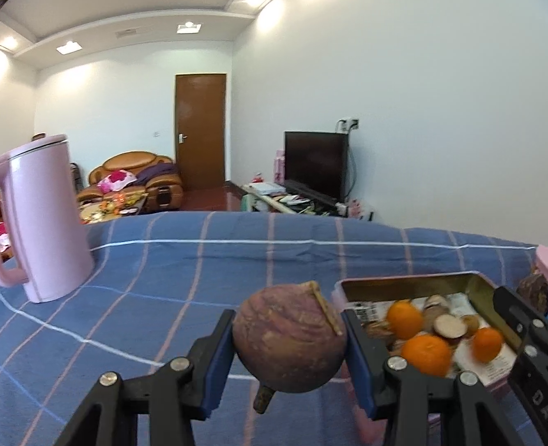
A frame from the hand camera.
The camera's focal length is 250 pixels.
A string stretched from the surface at (236,101) to the surface at (158,116) would measure 1295 millimeters.
The camera is separated from the surface at (456,182) by 943 millimeters.
The surface at (158,116) sits 3579 millimeters from the camera.
Out of the surface at (164,242) and the surface at (236,101), closest to the camera is the surface at (164,242).
The surface at (295,242) is at a depth of 310 millimeters.
